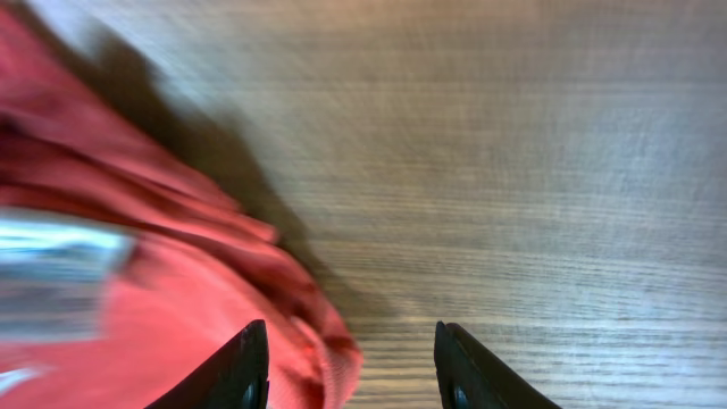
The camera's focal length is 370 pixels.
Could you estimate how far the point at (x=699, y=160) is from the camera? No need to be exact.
Approximately 14 centimetres
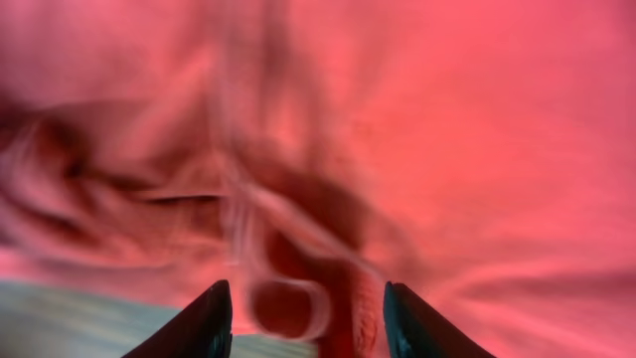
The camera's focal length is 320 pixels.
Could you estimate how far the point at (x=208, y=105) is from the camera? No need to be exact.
Approximately 12 centimetres
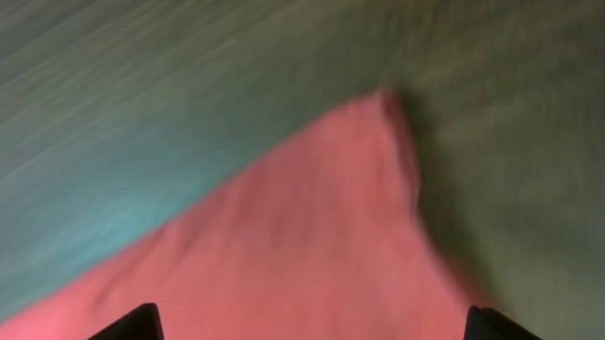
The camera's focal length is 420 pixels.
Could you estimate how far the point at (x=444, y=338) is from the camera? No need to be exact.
Approximately 16 centimetres
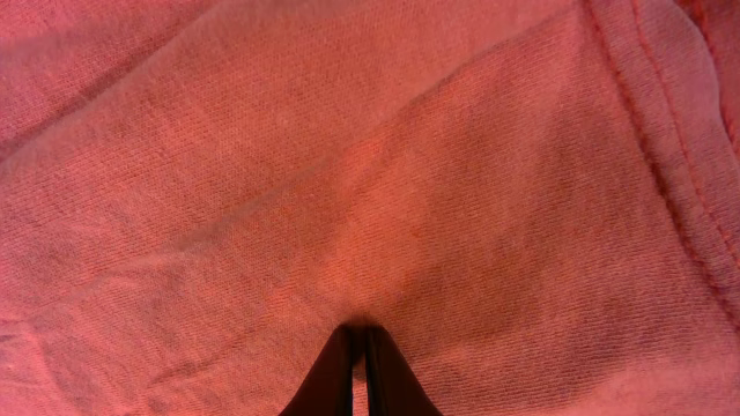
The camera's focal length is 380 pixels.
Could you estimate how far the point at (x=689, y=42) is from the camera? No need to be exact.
Approximately 8 centimetres
